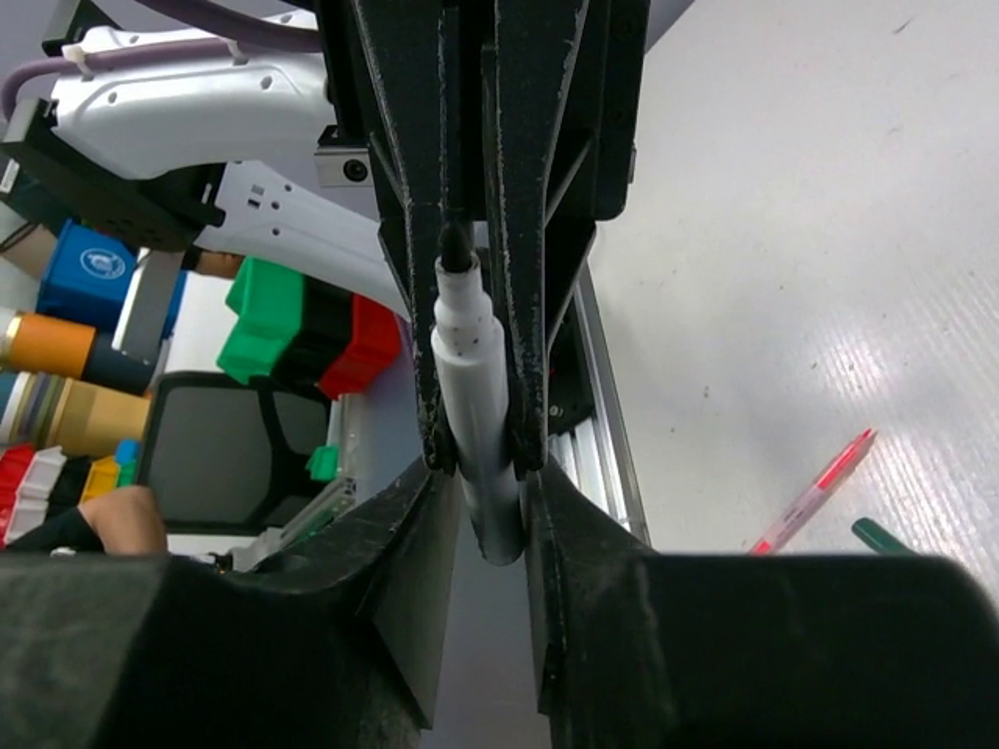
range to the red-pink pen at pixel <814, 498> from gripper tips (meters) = 0.300
